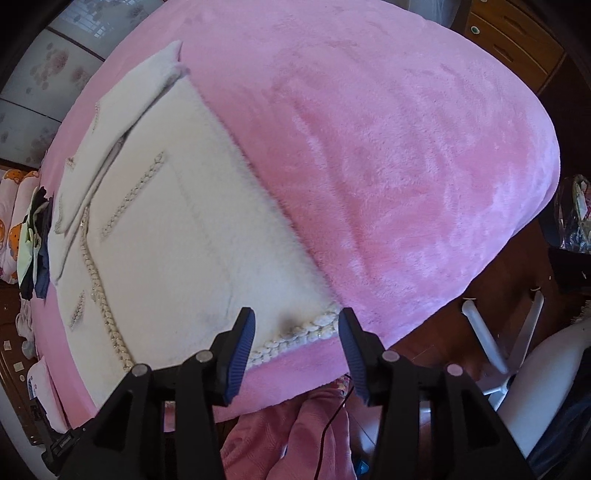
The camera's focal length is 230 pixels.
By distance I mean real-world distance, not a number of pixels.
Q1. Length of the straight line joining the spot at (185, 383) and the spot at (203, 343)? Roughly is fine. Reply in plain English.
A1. Somewhere around 104 mm.

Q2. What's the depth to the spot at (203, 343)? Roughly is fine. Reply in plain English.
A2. Close to 154 mm.

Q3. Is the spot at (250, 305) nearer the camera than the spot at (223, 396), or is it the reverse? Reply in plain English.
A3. The spot at (223, 396) is in front.

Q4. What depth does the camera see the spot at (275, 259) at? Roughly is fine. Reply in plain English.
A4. Estimated at 140 mm.

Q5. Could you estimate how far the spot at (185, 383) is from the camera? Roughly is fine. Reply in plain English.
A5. About 59 mm from the camera.

